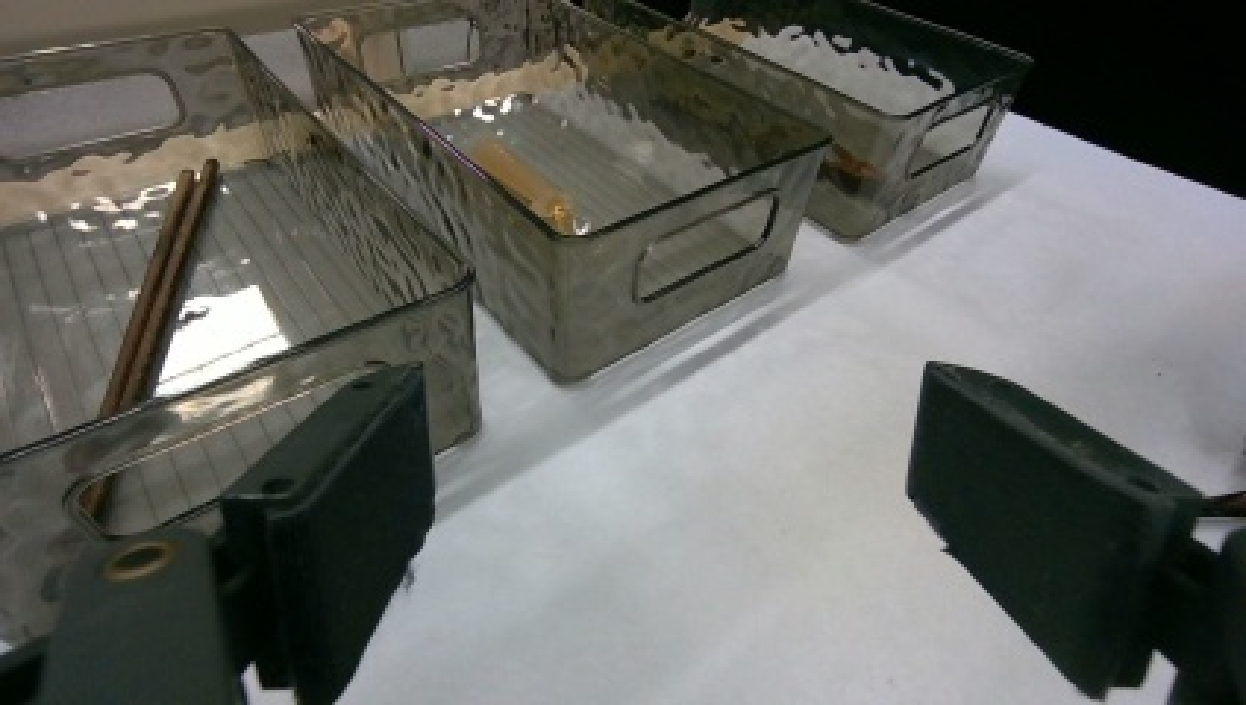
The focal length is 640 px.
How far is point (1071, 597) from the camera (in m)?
0.069
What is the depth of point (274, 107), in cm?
31.5
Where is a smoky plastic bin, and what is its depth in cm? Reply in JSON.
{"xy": [603, 171], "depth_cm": 40.1}
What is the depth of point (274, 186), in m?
0.361
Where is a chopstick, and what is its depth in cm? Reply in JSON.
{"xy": [157, 304], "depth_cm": 27.9}
